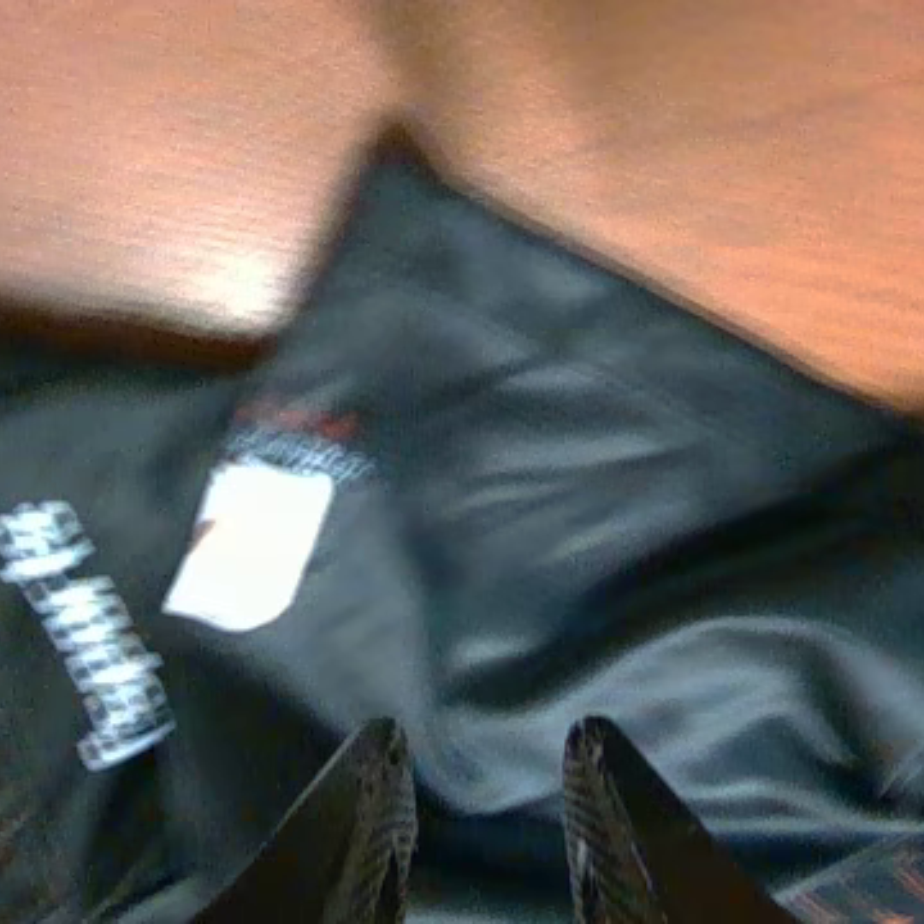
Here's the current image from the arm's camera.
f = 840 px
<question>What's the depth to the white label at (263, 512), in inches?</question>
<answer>7.0 inches</answer>
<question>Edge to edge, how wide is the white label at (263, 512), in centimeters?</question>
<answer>2.5 centimeters</answer>
